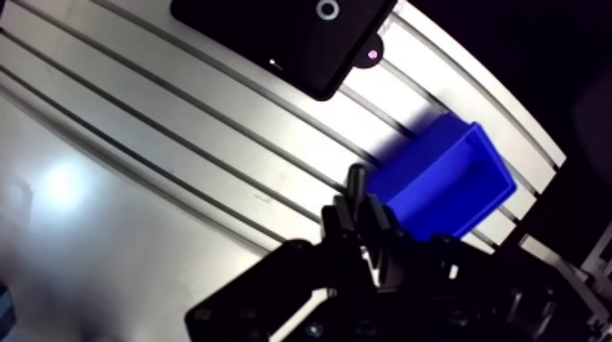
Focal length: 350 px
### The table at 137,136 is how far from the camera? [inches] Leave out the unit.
15.5

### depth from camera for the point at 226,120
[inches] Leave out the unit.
15.4

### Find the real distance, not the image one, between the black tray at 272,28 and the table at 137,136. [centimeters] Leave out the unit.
20.6

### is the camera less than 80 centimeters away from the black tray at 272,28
Yes.

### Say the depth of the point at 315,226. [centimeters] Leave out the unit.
43.8

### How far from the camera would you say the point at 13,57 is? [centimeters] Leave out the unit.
34.9

